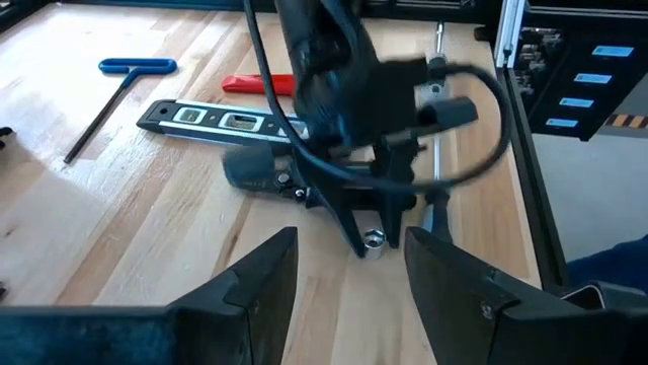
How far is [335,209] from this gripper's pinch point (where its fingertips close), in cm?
13.6

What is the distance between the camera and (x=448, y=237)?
0.232 meters

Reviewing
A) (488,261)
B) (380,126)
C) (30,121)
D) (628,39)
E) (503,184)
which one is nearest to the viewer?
(380,126)

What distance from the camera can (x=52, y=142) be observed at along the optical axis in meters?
0.346

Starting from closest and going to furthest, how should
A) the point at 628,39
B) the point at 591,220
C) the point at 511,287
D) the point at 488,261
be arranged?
1. the point at 511,287
2. the point at 488,261
3. the point at 628,39
4. the point at 591,220

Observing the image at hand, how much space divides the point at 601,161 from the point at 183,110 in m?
1.381

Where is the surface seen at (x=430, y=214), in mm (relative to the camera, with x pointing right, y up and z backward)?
(80, -22, -251)

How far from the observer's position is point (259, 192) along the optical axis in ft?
0.969

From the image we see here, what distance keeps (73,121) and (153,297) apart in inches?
10.11

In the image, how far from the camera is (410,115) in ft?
0.668

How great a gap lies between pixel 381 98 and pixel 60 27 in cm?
58.4

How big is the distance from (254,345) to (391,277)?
19.5cm

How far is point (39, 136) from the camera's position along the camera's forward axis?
35.2 centimetres

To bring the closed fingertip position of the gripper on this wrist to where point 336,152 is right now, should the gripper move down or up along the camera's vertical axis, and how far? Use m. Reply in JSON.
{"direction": "up", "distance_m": 0.043}

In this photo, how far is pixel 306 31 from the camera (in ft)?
0.715

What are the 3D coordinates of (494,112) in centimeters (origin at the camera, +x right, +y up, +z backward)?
(18.0, 7.8, -34.8)

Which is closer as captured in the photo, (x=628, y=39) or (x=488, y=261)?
(x=488, y=261)

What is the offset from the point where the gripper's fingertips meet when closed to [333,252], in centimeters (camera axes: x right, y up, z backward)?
(-0.4, -3.4, -14.7)

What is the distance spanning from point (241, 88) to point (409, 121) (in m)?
0.244

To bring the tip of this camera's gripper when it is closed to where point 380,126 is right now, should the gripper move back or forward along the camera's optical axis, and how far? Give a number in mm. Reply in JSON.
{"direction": "forward", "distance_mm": 96}

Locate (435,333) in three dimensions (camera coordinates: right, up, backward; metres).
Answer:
(0.028, -0.038, -0.084)

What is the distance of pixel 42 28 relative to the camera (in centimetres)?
51.0

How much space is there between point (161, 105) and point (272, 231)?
0.661ft

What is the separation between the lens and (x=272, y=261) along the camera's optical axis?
0.077m

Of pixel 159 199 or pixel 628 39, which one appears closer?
pixel 159 199

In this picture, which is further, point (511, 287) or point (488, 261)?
point (488, 261)

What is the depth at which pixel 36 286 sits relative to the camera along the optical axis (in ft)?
0.813
